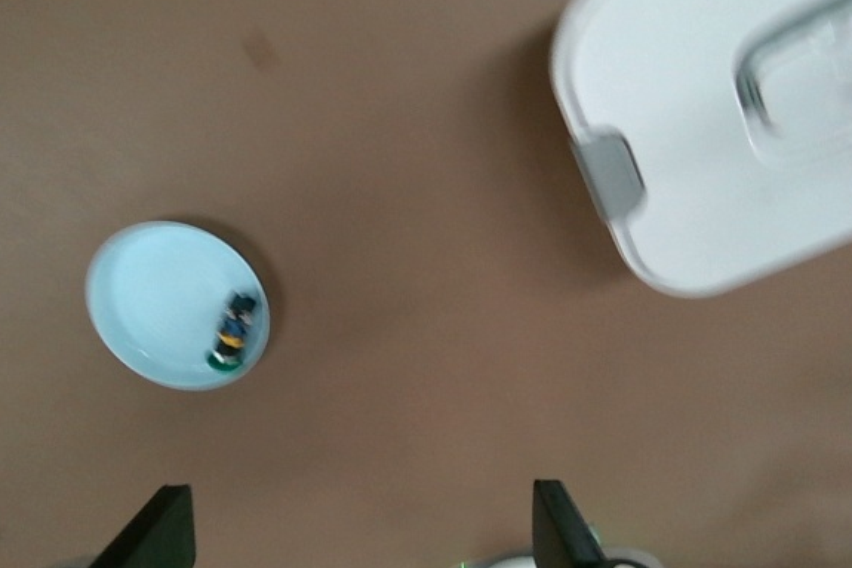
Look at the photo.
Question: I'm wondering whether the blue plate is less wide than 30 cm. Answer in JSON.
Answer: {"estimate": true}

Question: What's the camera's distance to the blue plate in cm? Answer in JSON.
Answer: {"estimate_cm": 60}

